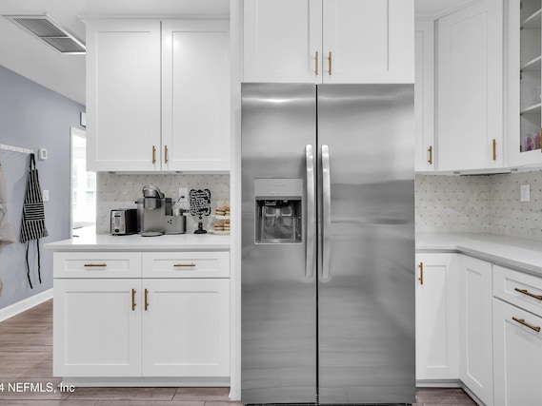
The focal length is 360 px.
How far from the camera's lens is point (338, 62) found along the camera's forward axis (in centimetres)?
204

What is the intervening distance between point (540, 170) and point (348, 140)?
4.42 feet

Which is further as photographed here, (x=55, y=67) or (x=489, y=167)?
(x=55, y=67)

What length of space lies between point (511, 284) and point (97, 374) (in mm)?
2388

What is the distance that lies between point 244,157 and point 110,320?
52.5 inches

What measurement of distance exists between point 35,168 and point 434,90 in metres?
4.12

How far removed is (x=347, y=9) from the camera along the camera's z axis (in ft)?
6.64

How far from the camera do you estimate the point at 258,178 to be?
6.38ft

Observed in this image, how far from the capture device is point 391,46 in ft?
6.64

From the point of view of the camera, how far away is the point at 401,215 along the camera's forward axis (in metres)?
1.95

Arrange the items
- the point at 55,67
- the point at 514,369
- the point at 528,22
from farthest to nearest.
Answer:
the point at 55,67 > the point at 528,22 > the point at 514,369

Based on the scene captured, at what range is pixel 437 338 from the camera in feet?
7.18

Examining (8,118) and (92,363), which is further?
(8,118)

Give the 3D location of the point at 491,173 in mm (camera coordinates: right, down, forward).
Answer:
(1619, -217, 2637)

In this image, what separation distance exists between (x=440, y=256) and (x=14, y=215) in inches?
162

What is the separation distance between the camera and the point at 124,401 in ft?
7.11

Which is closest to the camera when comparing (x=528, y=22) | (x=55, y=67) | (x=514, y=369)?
(x=514, y=369)

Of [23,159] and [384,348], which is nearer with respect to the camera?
[384,348]

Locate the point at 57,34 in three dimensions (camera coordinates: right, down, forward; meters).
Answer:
(-1.70, -1.35, 2.89)

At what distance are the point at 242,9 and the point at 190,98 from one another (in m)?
0.73

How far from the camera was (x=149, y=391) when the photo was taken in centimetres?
228

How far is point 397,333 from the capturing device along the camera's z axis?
1972 mm

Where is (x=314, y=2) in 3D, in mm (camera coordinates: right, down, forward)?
(245, -1125, 2015)
